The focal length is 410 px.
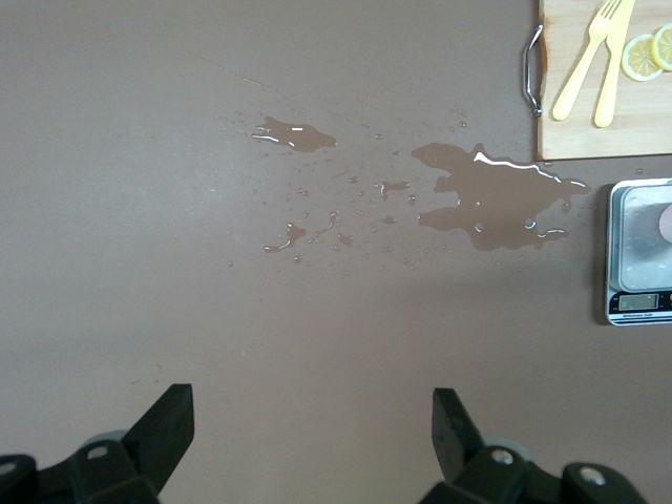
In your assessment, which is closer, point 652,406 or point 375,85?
point 375,85

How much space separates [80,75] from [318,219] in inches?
14.77

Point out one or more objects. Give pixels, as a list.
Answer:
- cup (667, 223)

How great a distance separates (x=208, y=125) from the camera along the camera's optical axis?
0.55 m

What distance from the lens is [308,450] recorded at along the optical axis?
0.62m

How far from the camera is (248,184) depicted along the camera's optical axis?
56.5cm

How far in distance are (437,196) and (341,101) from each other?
0.18 metres

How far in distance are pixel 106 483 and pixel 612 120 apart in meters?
0.65

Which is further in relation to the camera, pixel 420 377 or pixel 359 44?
pixel 420 377

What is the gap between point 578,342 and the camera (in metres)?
0.60

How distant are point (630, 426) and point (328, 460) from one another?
465 mm

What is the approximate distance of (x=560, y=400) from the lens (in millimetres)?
611

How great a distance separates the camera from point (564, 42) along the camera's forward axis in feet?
1.73

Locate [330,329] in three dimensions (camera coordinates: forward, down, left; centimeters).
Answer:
(59.5, 10.6, 1.3)

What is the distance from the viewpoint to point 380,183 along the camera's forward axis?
1.854 ft

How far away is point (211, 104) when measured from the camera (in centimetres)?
55.0

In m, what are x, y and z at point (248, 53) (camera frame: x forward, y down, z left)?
(0.541, -0.272, 0.122)
